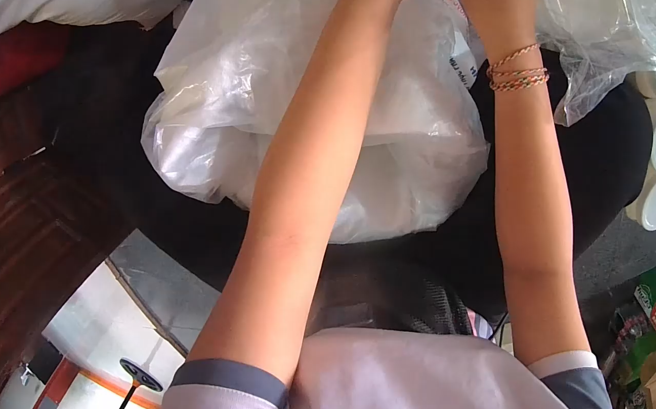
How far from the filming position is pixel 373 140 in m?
0.274

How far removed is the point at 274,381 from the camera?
0.589 feet

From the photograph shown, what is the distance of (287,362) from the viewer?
0.665ft

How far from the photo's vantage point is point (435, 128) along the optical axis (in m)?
0.253

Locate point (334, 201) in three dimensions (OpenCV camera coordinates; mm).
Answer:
(5, -3, 268)

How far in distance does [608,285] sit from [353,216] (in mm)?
1147

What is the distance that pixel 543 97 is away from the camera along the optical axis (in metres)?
0.193

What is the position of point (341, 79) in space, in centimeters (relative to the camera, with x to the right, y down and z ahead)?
(0.9, -8.8, 21.0)

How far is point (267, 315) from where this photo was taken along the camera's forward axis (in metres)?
0.204

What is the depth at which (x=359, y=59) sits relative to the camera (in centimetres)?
20.9

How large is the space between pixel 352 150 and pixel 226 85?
11.7 cm

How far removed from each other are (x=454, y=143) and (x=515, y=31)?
118mm

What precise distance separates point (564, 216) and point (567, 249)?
33 mm

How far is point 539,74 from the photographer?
0.183m

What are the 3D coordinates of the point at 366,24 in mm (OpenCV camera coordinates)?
(25, -127, 195)

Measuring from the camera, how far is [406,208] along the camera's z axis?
0.388 metres
